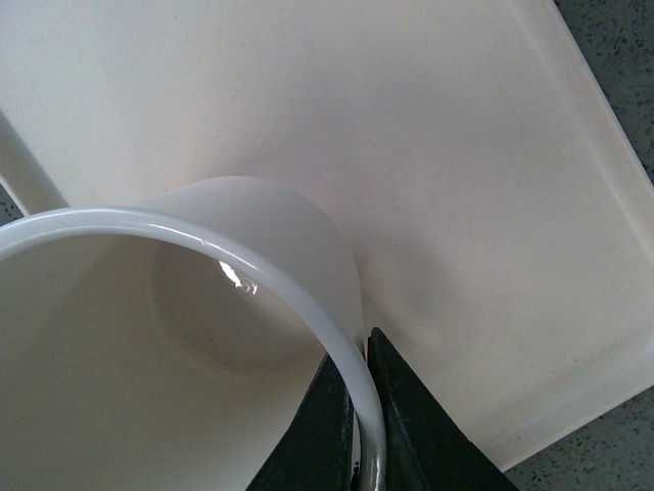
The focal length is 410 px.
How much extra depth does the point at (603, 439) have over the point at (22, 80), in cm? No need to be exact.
3 centimetres.
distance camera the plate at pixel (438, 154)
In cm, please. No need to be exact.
17 centimetres.
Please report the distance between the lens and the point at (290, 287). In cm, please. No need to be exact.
7 centimetres.
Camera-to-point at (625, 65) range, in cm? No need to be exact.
17 centimetres.
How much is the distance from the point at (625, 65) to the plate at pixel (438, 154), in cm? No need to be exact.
9 centimetres.
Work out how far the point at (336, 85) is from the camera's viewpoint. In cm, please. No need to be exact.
17 centimetres.
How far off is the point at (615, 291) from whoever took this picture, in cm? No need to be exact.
18 centimetres.
